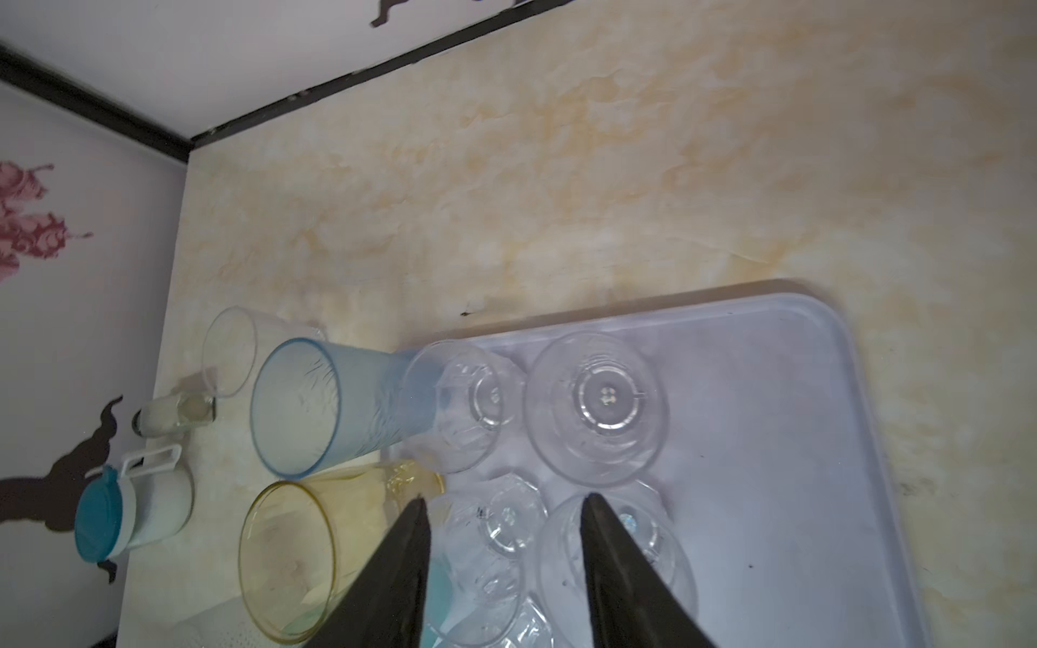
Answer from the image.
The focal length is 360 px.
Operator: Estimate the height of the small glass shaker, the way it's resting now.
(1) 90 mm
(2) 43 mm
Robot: 2
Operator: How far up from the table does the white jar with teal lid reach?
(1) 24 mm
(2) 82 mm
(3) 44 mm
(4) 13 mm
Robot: 2
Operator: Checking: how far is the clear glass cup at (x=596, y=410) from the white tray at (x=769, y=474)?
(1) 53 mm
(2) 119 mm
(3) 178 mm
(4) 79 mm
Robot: 2
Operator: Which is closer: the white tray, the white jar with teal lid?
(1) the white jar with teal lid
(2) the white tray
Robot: 2
